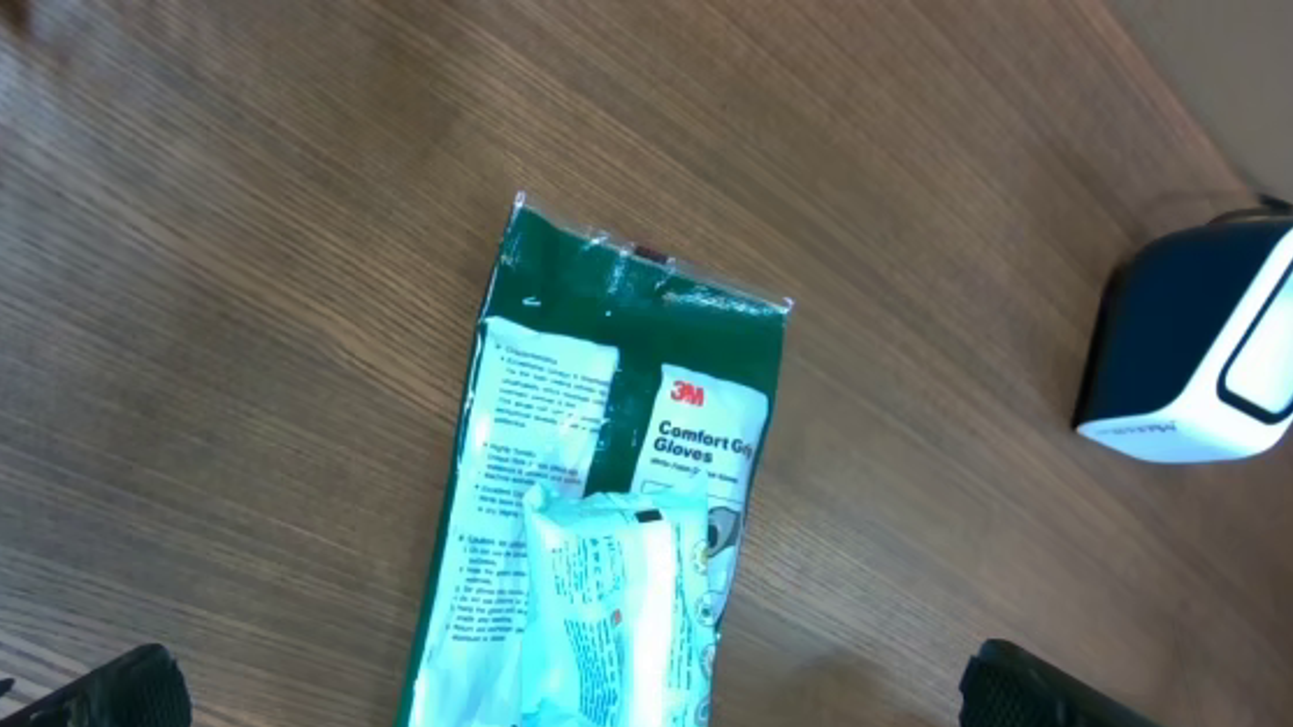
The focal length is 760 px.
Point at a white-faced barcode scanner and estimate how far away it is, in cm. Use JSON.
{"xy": [1205, 351], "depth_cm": 35.5}
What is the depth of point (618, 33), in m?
0.298
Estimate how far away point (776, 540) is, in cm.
33.7
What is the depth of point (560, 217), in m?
0.291
